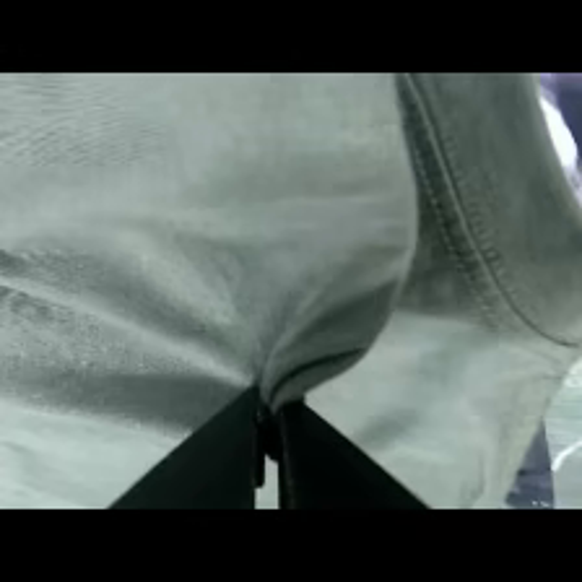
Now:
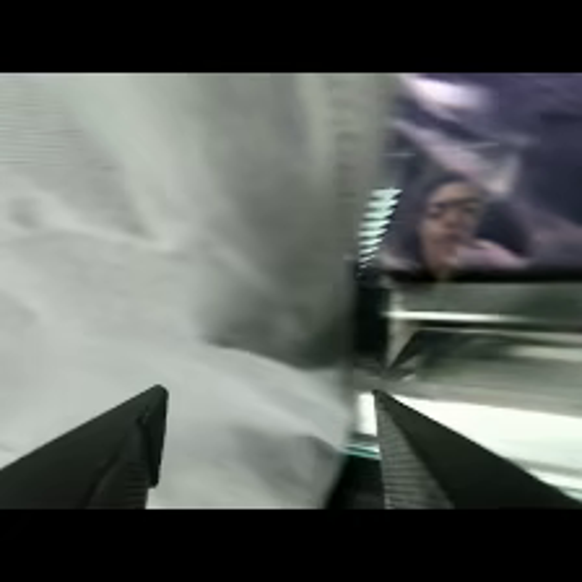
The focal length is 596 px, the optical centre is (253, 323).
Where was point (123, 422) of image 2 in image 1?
on the gripper
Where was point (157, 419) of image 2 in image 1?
on the gripper
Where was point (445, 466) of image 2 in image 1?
on the gripper
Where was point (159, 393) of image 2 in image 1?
on the gripper
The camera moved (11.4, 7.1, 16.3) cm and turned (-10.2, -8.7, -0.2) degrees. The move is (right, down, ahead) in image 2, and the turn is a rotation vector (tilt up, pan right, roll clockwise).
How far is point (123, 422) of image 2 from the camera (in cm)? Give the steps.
In image 1: it moves with the camera, so can't triangulate
Depth ≈ 13.6 cm
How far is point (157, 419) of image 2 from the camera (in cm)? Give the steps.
In image 1: it moves with the camera, so can't triangulate
Depth ≈ 15.2 cm
